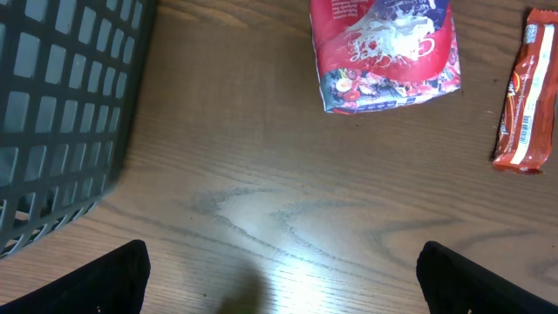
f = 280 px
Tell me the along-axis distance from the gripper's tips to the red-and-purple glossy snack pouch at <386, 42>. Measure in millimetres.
212
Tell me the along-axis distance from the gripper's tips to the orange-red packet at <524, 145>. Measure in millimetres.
215
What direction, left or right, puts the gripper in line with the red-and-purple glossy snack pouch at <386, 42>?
right
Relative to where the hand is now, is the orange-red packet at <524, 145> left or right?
right
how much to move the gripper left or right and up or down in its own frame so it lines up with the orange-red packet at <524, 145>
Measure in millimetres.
270 right and 52 down
